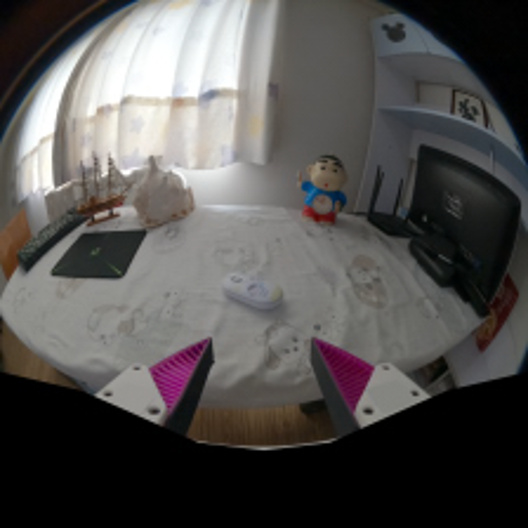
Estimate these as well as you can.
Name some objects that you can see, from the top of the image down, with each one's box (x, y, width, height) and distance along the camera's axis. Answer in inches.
- cartoon boy figurine: [297, 156, 49, 68]; 23.5 in
- wooden model ship: [78, 156, 52, 70]; 17.9 in
- white plastic bag: [132, 156, 64, 73]; 19.3 in
- black mouse pad: [52, 231, 94, 47]; 14.2 in
- white remote control: [222, 273, 61, 36]; 12.6 in

